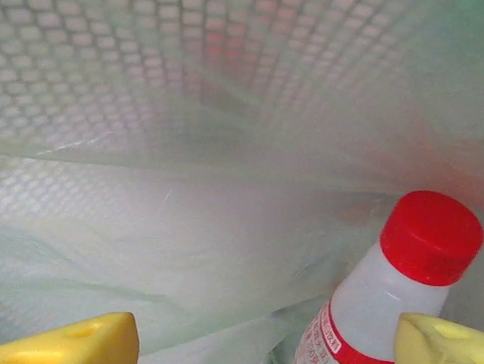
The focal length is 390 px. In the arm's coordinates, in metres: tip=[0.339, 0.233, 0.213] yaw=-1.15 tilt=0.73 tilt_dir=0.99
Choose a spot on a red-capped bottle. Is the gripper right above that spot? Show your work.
Red-capped bottle: pixel (372, 322)
Going straight down, the gripper lands at: (345, 295)
Offset right in the image ≈ 0.011 m
Offset up in the image ≈ -0.010 m
Image right, in the arm's axes = (cos(yaw), sin(yaw)) = (cos(-1.15), sin(-1.15)) = (0.408, -0.913)
Image up, in the arm's axes = (-sin(yaw), cos(yaw)) = (0.913, 0.408)
Move = offset right · image right + offset up · image up = 0.011 · (0.408, -0.913) + (-0.010) · (0.913, 0.408) = (-0.005, -0.014) m
Goal = tip + move = (0.339, 0.233) + (-0.005, -0.014) = (0.334, 0.219) m
Distance to move = √((-0.005)² + (-0.014)²) = 0.015 m
Lined up (within 0.02 m)? 0.015 < 0.02, so yes
